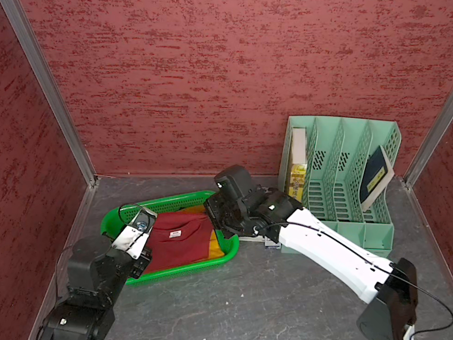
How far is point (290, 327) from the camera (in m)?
0.882
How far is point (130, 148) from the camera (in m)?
1.177
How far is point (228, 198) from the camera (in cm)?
63.7
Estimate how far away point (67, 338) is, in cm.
47.1
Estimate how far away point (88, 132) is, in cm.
112.1
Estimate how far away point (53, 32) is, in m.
0.871
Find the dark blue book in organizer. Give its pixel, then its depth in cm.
(378, 172), 104.7 cm
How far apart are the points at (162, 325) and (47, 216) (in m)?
0.479
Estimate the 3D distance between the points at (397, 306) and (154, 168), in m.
0.976
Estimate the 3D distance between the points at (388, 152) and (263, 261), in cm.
51.8
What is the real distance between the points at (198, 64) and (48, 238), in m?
0.678
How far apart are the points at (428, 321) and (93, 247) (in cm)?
87.3
